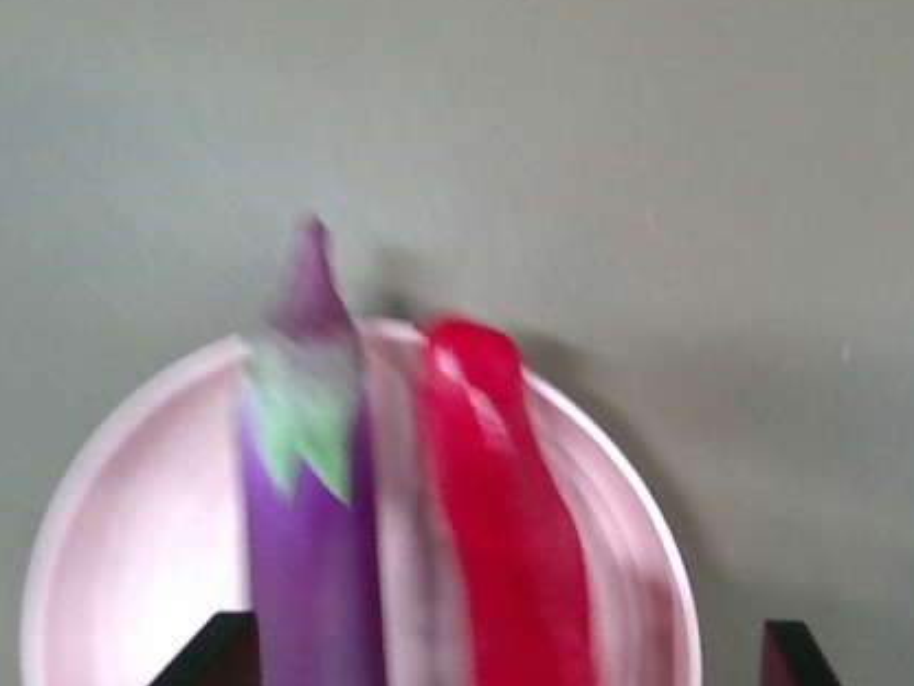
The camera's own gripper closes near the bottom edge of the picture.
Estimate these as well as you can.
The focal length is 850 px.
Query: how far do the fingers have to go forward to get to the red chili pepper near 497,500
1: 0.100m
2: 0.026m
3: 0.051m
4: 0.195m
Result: 3: 0.051m
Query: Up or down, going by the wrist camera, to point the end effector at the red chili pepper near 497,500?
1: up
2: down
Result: 1: up
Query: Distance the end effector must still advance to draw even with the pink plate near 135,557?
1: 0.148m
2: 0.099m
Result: 2: 0.099m
